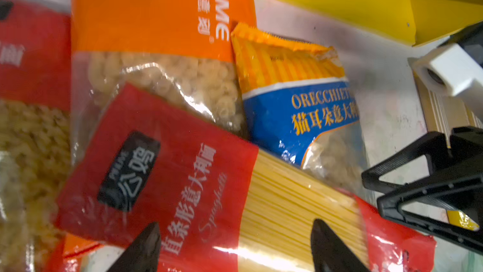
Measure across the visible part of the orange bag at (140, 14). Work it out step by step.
Actual size: about 14.6 cm
Edge pixels: (72, 14), (254, 14)
Size in pixels = 254 - 72 = 182 px
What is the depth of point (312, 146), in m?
0.186
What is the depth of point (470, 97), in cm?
14.7
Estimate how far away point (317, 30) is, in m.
0.330
